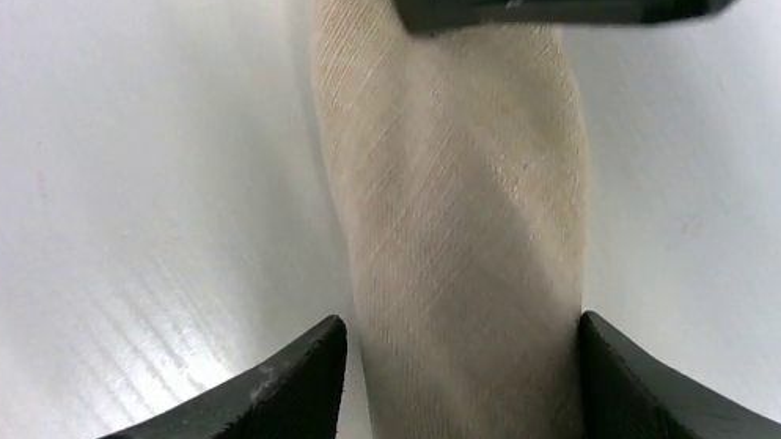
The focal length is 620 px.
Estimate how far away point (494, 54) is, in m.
0.132
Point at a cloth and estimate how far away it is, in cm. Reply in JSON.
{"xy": [456, 143], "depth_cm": 12.8}
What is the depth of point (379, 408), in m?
0.137
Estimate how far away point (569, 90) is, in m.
0.140
